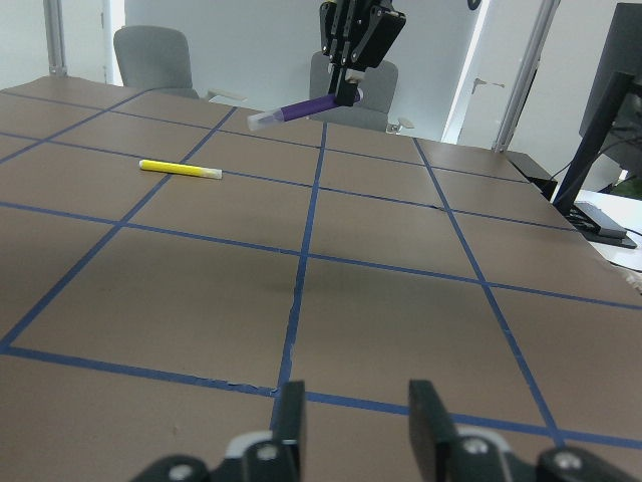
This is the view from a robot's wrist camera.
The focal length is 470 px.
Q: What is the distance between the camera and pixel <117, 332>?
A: Pixel <117, 332> sits about 42.7 cm away.
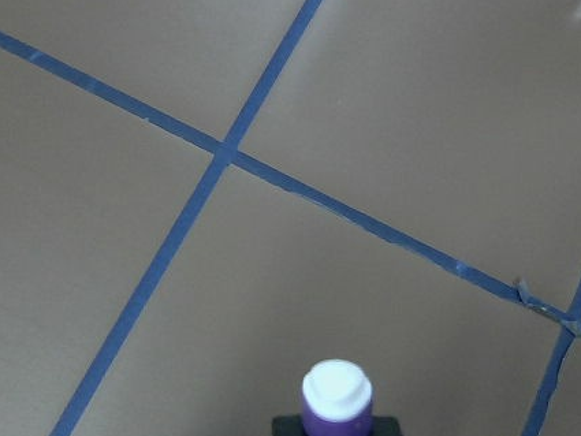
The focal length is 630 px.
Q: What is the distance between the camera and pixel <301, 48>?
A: Pixel <301, 48> sits about 43.6 cm away.
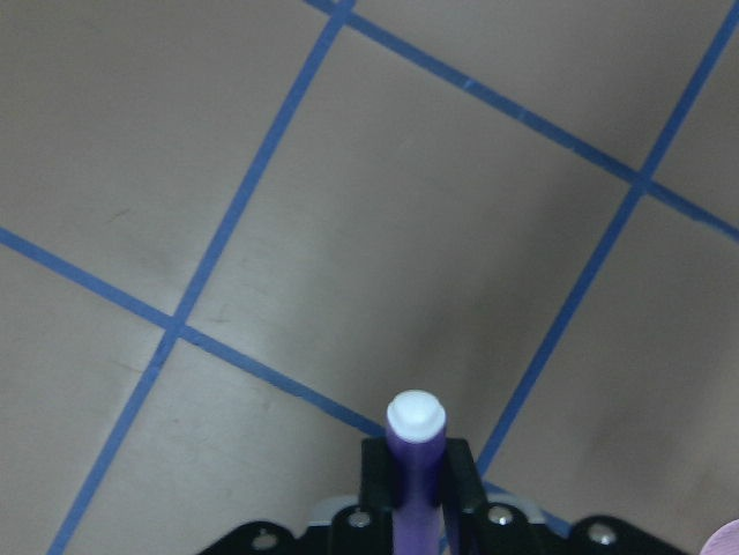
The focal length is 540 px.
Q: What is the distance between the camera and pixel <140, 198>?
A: Pixel <140, 198> sits about 36.8 cm away.
